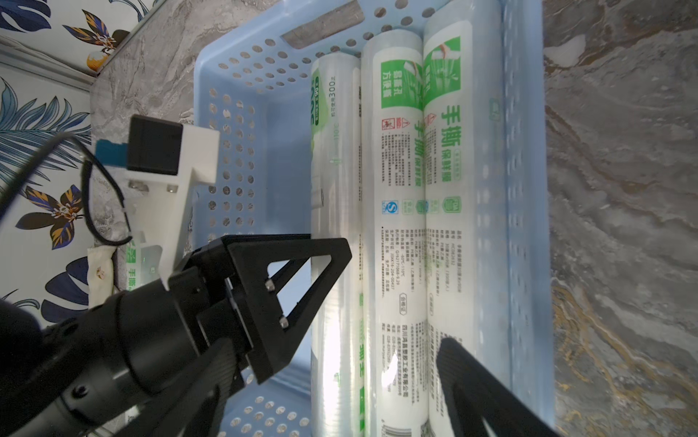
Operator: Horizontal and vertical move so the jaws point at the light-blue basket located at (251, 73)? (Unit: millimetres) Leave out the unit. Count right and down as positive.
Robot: (-90, -96)
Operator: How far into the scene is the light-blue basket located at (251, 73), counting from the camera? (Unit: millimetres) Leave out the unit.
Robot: 246
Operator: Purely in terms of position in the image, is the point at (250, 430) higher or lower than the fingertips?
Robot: lower
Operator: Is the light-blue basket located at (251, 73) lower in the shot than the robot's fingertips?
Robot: no
